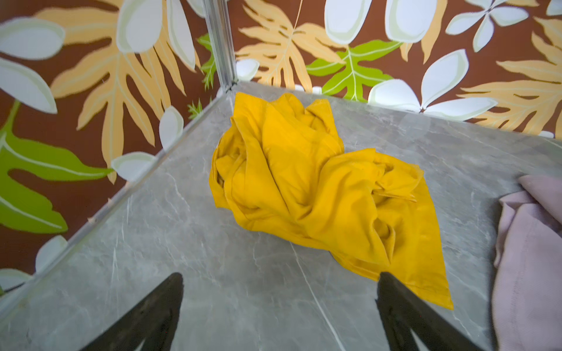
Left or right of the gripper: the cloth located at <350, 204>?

Right.

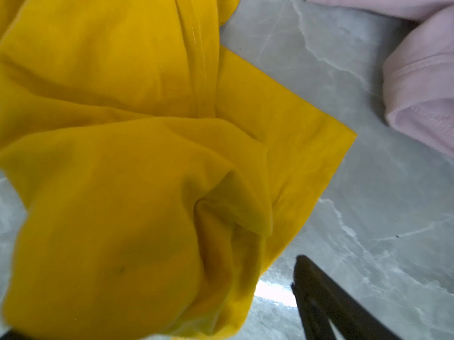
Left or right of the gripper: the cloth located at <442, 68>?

Right.

